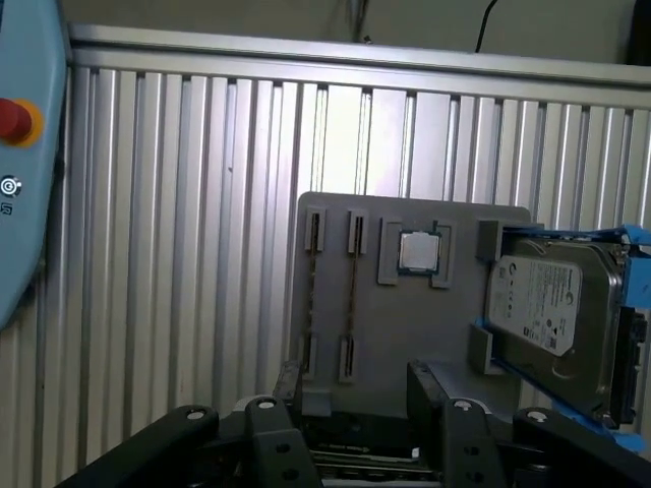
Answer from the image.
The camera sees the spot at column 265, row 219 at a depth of thirty-six centimetres.
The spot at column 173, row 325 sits thirty-six centimetres from the camera.
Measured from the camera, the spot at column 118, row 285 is thirty-six centimetres away.
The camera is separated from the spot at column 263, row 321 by thirty-six centimetres.
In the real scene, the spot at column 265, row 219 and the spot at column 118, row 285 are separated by fourteen centimetres, point to point.
